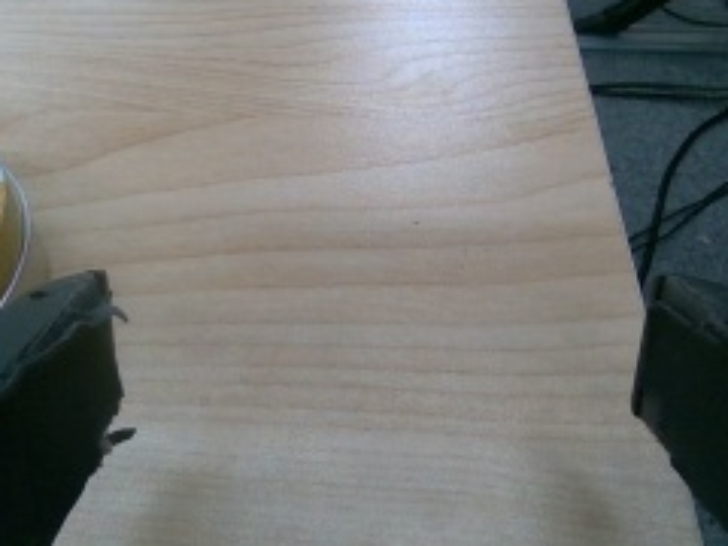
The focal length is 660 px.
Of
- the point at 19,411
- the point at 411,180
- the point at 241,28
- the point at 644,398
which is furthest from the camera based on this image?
the point at 241,28

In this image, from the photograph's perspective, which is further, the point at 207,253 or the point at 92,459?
the point at 207,253

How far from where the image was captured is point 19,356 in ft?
0.224

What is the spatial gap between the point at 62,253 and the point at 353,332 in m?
0.066

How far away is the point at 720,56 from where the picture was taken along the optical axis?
48.81 inches

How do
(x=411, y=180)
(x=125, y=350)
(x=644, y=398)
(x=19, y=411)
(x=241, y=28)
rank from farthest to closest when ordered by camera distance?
(x=241, y=28) → (x=411, y=180) → (x=125, y=350) → (x=644, y=398) → (x=19, y=411)

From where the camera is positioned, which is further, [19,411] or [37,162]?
[37,162]

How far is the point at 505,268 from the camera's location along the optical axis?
13.9cm

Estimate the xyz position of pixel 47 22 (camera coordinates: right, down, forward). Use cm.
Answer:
(-9.5, -7.5, 19.0)

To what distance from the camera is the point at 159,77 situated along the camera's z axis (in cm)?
17.5

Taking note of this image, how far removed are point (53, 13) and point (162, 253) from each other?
10.5cm

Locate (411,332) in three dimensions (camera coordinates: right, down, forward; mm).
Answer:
(9, 11, 129)

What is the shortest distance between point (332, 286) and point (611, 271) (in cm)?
5.8

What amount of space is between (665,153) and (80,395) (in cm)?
114.9

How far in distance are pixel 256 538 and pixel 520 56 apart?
142 millimetres

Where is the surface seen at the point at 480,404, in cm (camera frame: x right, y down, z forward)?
(2.1, 2.4, 12.1)

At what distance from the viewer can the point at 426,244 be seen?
143 millimetres

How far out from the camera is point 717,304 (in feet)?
0.271

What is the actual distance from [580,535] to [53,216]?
124 millimetres

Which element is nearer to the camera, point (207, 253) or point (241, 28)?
point (207, 253)

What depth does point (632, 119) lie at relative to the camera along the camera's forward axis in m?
1.133

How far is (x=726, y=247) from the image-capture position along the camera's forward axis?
97.2 centimetres

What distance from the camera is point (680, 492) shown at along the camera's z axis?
0.369ft
